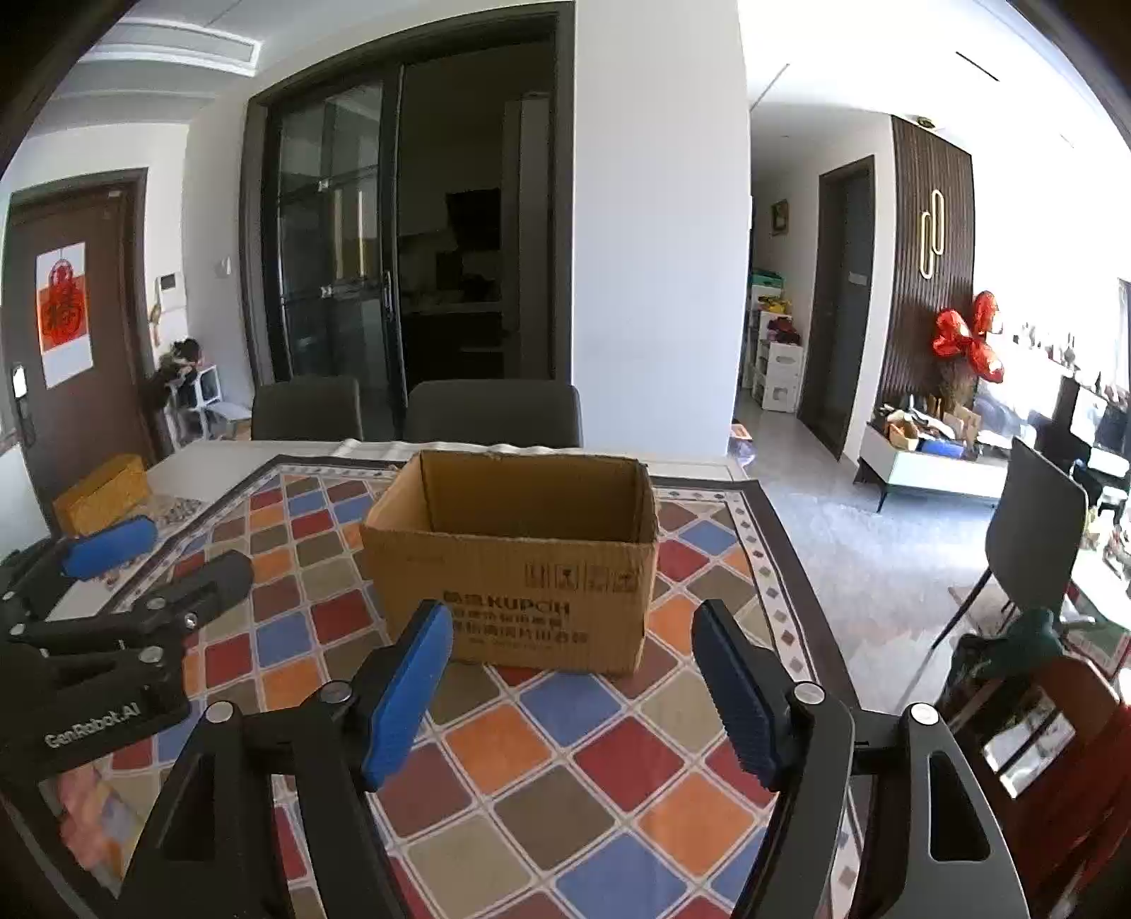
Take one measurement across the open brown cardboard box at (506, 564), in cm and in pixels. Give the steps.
Actual size ≈ 20.2 cm
Edges: (497, 665), (516, 454)
Size in the image = √((516 − 497)² + (665 − 454)²) = 212 px
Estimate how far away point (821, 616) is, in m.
0.416
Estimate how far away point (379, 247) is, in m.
1.435
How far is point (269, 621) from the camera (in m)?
0.393
